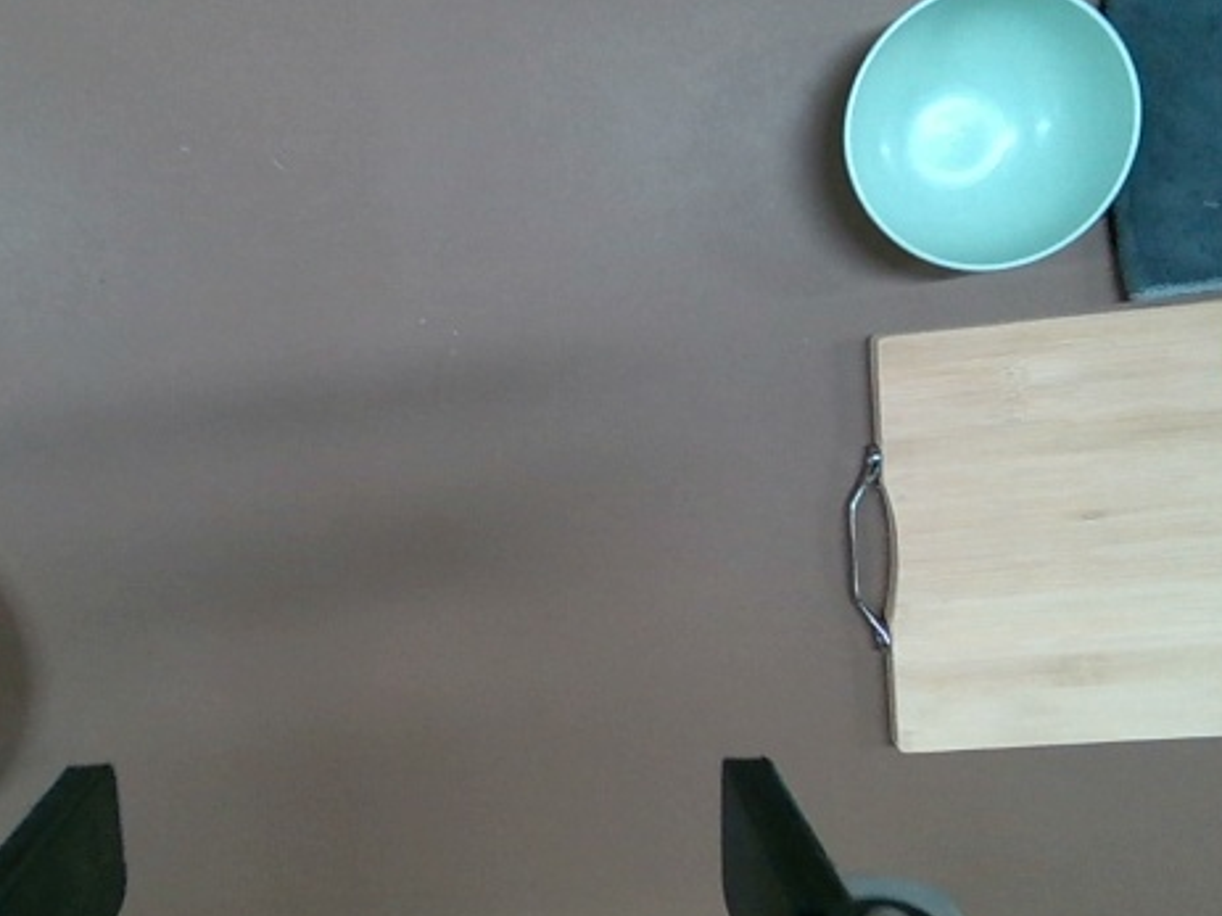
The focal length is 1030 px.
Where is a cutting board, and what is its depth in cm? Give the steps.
Position in the image: (1109, 531)
Endpoints: (1097, 315), (1119, 737)
Size in pixels = sqrt((1119 - 1097)^2 + (737 - 315)^2) = 423 px
Physical size ≈ 23.3 cm
Depth = focal length * physical size / size in pixels = 1030 * 23.3 / 423 = 56.7 cm
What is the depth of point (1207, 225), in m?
0.52
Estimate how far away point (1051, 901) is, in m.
0.58
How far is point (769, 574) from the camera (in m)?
0.57
